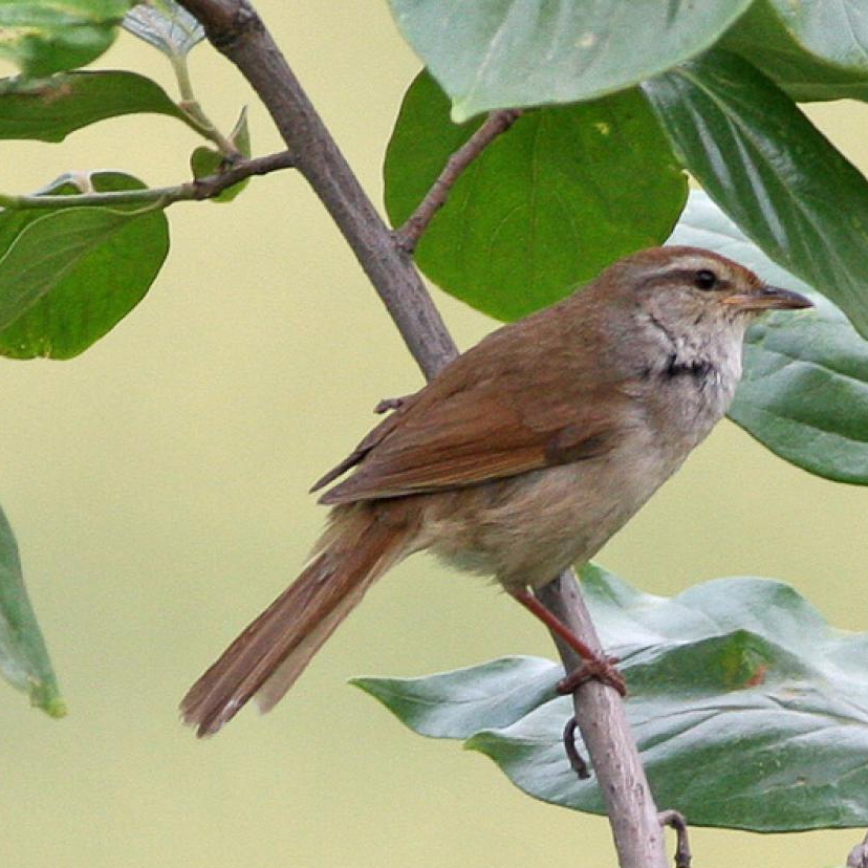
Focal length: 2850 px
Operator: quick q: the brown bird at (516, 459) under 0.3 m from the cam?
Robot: no
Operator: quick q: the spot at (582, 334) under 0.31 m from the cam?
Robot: no
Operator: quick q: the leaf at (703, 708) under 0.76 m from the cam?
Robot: yes
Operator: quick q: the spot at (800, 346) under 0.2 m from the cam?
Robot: no
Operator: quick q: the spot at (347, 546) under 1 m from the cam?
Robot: yes
